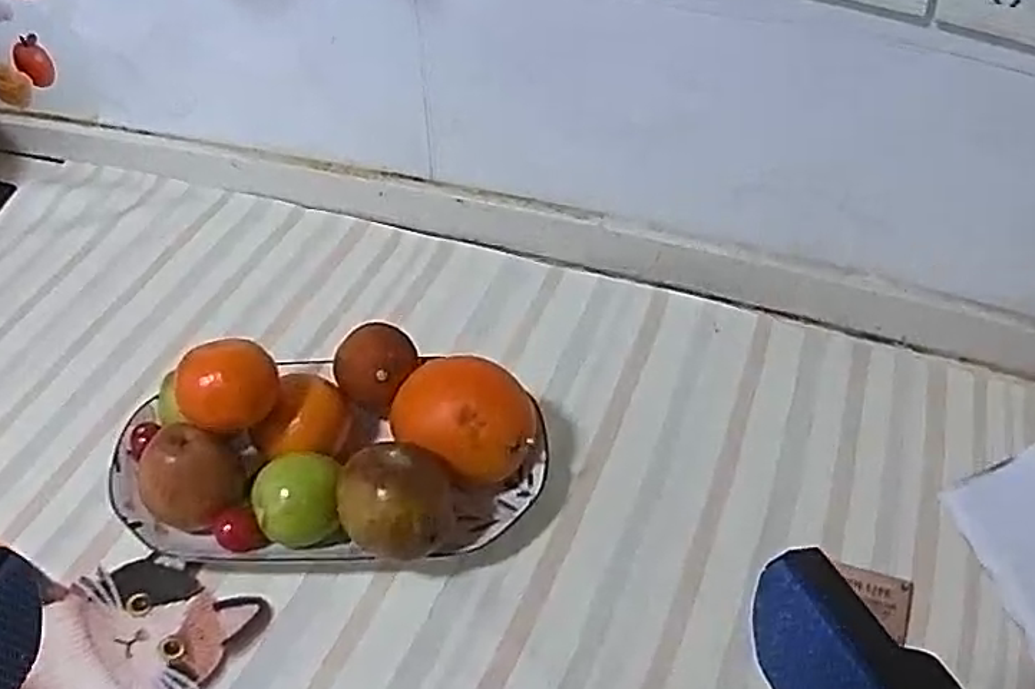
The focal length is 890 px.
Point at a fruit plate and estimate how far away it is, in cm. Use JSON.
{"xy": [483, 510], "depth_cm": 52.4}
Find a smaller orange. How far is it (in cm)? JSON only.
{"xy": [228, 381], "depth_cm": 50.4}
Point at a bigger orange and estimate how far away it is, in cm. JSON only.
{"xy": [459, 407], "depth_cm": 50.0}
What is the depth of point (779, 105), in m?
0.55
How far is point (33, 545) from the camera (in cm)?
54.3
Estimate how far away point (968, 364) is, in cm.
57.5
